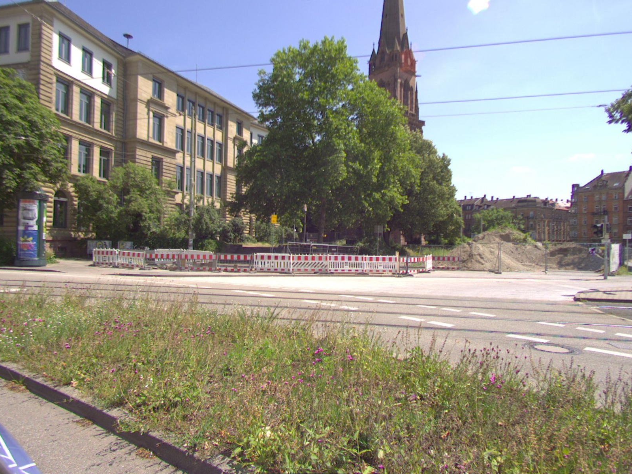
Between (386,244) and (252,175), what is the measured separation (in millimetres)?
20785

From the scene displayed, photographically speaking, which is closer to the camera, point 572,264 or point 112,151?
point 572,264

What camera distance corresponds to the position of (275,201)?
35763 millimetres

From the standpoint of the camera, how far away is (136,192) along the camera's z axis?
32.6m

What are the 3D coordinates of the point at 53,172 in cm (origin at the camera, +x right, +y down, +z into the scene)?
(-1689, -405, 2500)

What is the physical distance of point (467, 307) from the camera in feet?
33.0

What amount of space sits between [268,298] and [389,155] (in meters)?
29.2

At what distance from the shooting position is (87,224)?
3189 centimetres

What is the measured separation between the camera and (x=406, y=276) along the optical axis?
75.3 feet

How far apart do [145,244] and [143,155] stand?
12365 millimetres

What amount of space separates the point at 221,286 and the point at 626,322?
11772 mm

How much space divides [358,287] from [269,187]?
2038cm

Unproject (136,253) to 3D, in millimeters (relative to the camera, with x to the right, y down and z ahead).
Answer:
(-12480, 1098, 27077)

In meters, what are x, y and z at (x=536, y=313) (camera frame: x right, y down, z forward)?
(5.13, 1.73, 9.30)

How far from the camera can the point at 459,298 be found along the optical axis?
12.0m

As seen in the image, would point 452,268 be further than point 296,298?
Yes

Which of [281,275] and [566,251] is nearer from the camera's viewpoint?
[281,275]

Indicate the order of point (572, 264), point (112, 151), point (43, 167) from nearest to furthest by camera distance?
point (43, 167) < point (572, 264) < point (112, 151)

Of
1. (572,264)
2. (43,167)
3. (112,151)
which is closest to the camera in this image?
(43,167)

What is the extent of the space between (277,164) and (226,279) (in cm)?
1708

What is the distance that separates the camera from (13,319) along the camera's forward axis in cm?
651

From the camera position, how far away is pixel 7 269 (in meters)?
22.5

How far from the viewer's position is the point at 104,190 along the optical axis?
3152 centimetres
